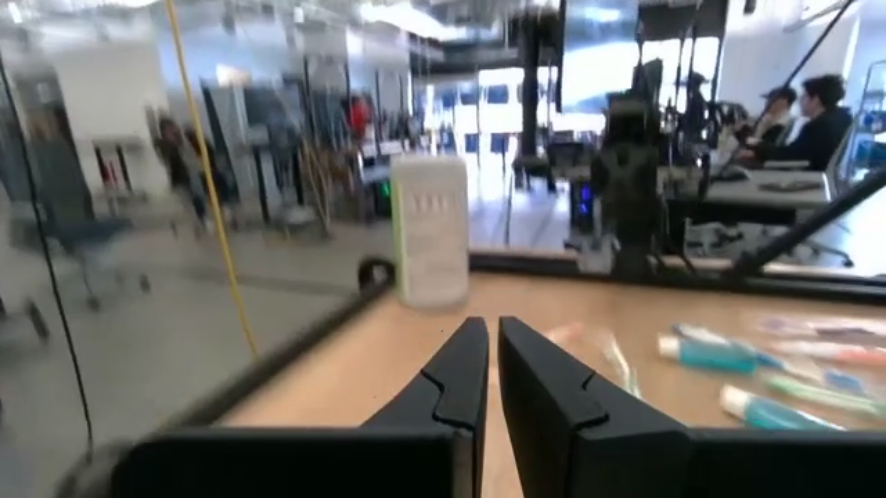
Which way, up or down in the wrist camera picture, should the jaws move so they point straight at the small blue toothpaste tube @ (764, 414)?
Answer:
Down
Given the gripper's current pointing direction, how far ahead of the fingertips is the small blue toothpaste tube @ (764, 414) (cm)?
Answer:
About 20.6 centimeters
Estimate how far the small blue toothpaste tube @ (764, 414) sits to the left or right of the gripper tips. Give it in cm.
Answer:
Right 25.4 centimeters
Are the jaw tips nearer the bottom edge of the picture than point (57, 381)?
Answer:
No
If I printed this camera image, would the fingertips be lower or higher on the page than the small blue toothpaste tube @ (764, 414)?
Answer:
Higher
